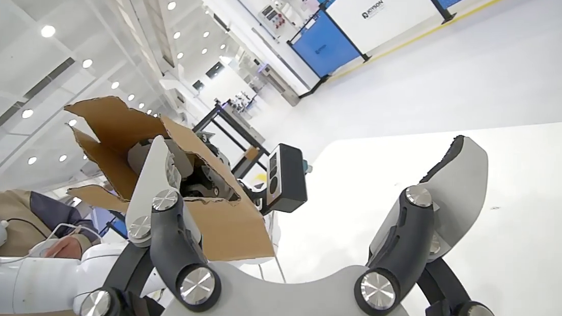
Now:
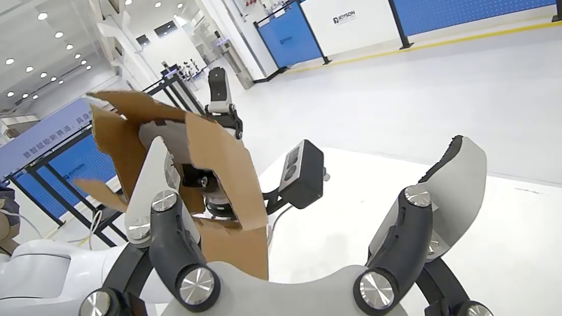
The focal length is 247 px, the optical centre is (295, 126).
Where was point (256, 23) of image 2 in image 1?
[289, 41]
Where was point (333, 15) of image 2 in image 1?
[361, 10]
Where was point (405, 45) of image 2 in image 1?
[447, 18]
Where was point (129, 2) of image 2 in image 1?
[181, 55]
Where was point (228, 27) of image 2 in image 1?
[265, 52]
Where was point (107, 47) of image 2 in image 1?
[171, 98]
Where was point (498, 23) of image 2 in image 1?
out of view
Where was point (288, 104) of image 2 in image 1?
[336, 110]
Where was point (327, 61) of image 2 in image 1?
[366, 58]
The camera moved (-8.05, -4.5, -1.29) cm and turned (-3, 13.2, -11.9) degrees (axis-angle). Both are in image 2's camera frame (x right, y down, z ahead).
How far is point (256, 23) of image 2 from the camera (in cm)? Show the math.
In image 1: (289, 41)
Lens distortion: small
Corrected for the turn = (289, 41) rotated by (3, -13.2, 11.9) degrees = (251, 19)
Parallax in x = 251 - 256 = -5 px, too small to triangulate
Estimated depth ≈ 441.9 cm
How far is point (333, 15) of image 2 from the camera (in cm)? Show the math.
In image 1: (361, 10)
Lens distortion: small
Corrected for the turn = (361, 10) rotated by (3, -13.2, 11.9) degrees = (327, 10)
Parallax in x = 327 - 333 = -6 px, too small to triangulate
Estimated depth ≈ 346.2 cm
